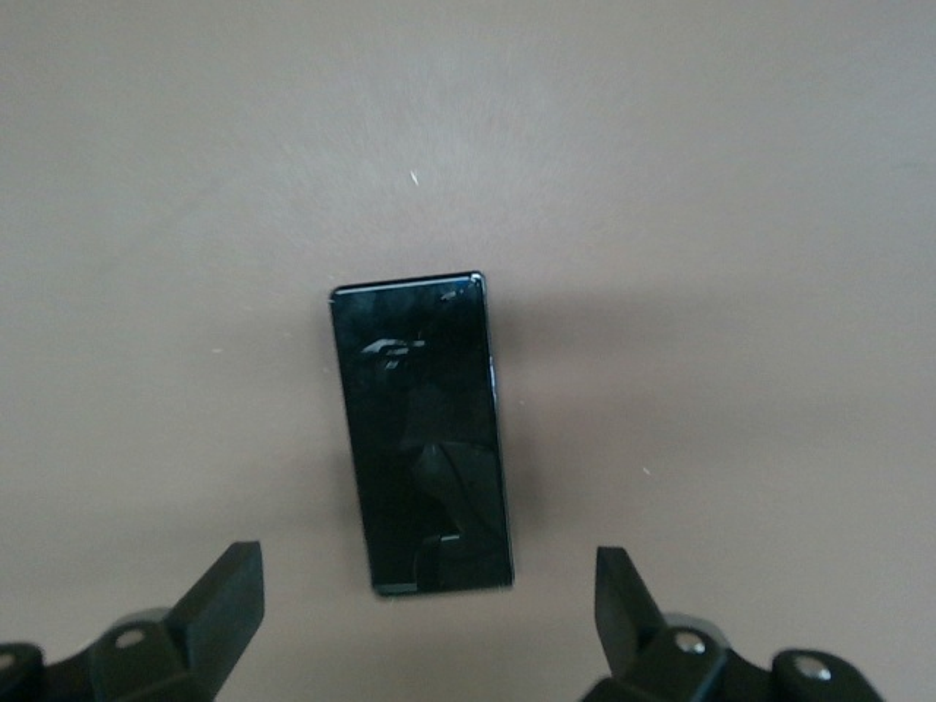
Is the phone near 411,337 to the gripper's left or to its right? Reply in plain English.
To bring the tool in line with the phone near 411,337, nudge it left.

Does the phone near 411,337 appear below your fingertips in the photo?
No.

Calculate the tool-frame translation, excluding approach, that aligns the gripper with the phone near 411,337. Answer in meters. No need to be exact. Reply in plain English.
The in-plane displacement from the gripper axis to the phone near 411,337 amounts to 0.02 m to the left and 0.06 m up.

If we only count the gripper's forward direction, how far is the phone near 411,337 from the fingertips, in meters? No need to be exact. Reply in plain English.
The forward offset of the phone near 411,337 from the gripper's fingertips along the gripper's pointing direction is 0.10 m.

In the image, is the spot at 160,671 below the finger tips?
Yes.

